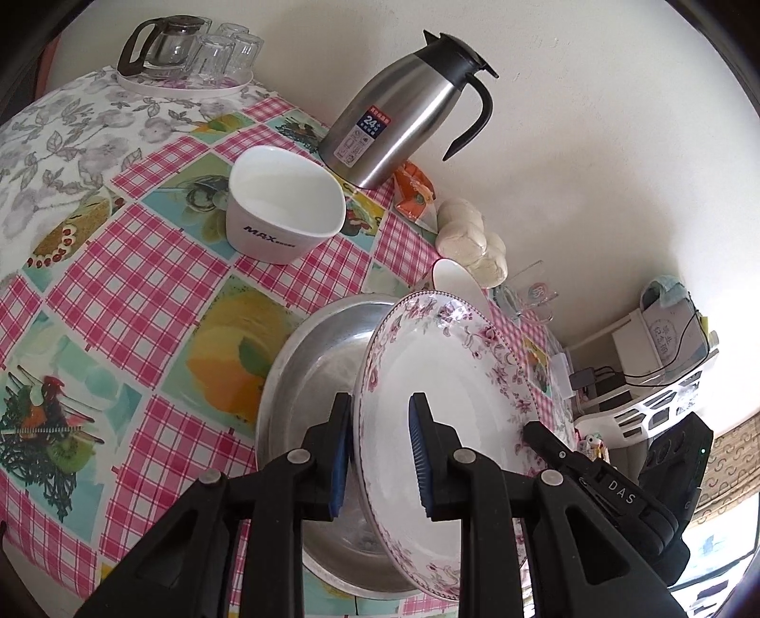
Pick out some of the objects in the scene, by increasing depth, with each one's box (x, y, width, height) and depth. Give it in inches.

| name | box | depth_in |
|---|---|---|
| silver metal basin | [256, 294, 161, 305] | 7.7 |
| white cup | [226, 145, 120, 119] | 11.1 |
| white cup | [411, 258, 82, 62] | 13.8 |
| orange snack packet | [393, 161, 45, 72] | 16.4 |
| clear glass cup | [494, 261, 64, 63] | 20.3 |

